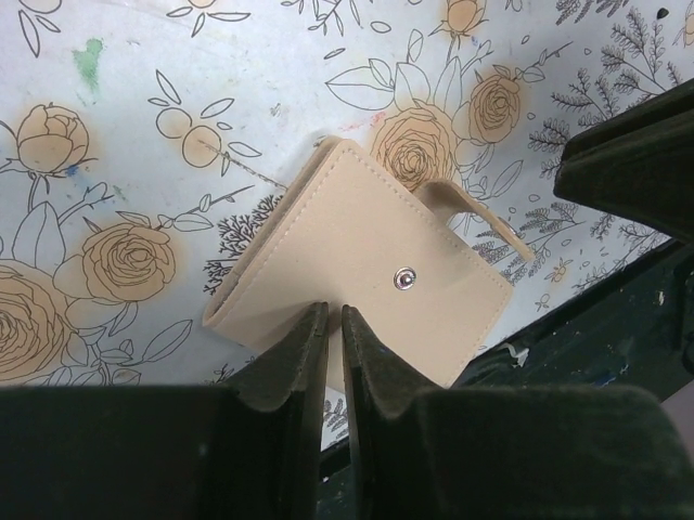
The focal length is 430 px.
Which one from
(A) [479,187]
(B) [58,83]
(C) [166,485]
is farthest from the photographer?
(A) [479,187]

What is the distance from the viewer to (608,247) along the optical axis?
22.9cm

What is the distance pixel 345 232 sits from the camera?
144 millimetres

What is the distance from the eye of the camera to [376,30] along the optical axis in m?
0.140

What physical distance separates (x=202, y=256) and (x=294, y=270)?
31 millimetres

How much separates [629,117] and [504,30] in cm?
5.9

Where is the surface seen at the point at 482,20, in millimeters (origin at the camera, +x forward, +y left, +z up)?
(154, -52, 89)

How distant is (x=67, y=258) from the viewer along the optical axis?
12.5 cm

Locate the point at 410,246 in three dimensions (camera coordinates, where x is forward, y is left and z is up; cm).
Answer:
(15.7, -2.6, 0.6)

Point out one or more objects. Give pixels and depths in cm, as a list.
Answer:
- card holder (358, 260): 15.0 cm

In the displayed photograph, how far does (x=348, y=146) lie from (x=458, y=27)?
0.063 metres

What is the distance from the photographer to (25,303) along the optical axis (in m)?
0.124

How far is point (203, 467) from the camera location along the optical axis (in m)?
0.034

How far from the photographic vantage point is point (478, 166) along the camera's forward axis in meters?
0.175

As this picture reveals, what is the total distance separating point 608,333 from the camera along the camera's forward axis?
0.857 ft

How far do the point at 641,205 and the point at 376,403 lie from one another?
11.3 cm

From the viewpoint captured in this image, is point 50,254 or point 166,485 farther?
point 50,254

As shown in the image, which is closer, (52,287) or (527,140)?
(52,287)
